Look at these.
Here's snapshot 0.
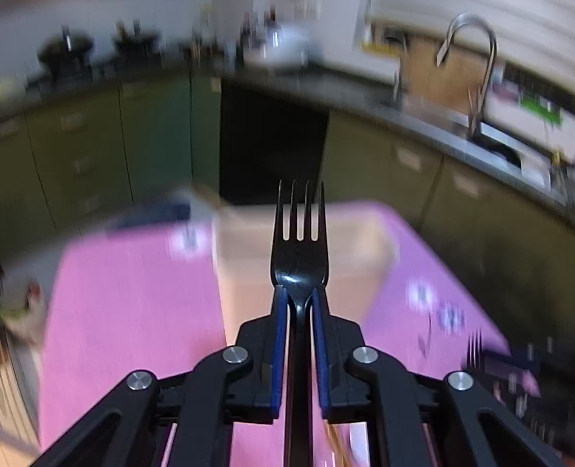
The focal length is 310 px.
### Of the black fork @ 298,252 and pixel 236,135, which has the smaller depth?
the black fork @ 298,252

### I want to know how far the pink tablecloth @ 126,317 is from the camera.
approximately 32.9 centimetres

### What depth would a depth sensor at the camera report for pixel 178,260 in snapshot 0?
approximately 41.7 centimetres

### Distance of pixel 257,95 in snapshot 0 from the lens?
approximately 113.7 centimetres

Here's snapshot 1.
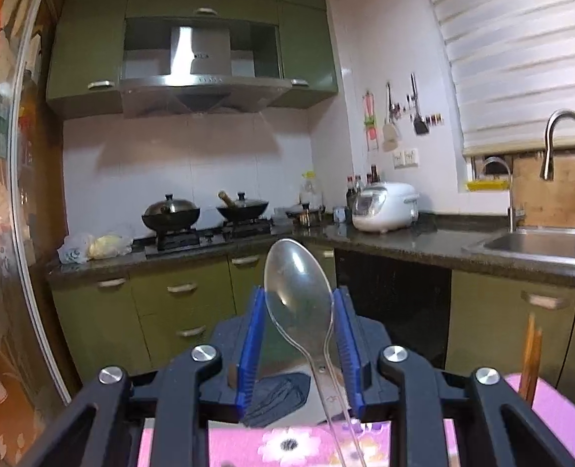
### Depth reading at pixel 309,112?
approximately 218.0 centimetres

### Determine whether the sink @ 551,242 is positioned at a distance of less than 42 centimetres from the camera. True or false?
false

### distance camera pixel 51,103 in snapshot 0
approximately 93.3 centimetres

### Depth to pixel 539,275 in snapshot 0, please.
approximately 64.1 centimetres

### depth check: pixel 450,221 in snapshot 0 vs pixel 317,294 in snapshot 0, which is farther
pixel 450,221 in snapshot 0

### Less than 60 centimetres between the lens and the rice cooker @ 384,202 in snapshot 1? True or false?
false

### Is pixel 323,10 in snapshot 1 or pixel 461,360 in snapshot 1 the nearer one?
pixel 461,360 in snapshot 1

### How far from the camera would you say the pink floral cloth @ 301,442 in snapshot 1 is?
approximately 32.2 centimetres

